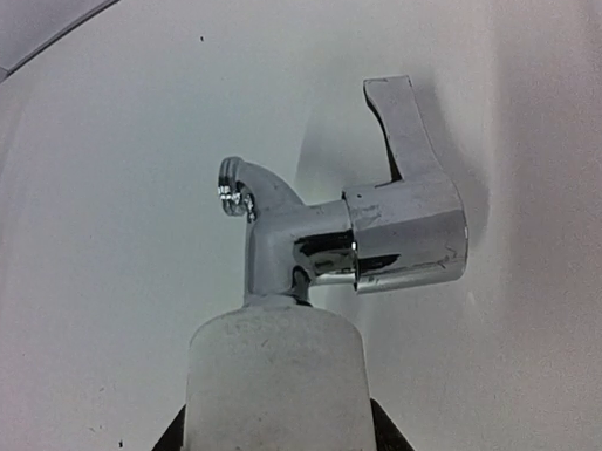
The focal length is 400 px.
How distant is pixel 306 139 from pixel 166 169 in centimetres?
9.1

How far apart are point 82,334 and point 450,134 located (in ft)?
0.790

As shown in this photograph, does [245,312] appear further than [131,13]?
No

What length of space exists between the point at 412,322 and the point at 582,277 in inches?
2.38

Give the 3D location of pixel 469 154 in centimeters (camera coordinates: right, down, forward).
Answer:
(6.2, -2.6, 13.8)

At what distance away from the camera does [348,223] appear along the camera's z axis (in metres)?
0.098

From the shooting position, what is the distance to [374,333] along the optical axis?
5.52 inches

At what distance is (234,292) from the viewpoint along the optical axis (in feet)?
0.577

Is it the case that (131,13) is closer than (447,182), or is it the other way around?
(447,182)

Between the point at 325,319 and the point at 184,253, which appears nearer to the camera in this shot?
the point at 325,319

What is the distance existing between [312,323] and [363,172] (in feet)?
0.318

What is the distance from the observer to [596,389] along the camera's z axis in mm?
97

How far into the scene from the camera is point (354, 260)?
0.097 m

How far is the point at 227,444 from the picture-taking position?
0.058m

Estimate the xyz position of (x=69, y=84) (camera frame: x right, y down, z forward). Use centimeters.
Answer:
(-23.6, -14.4, 34.9)

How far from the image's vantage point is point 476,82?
0.142 meters

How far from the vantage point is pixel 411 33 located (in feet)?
0.529

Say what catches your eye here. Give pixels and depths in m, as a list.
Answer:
- silver tap (346, 240): 0.096 m
- held fitting (276, 398): 0.062 m
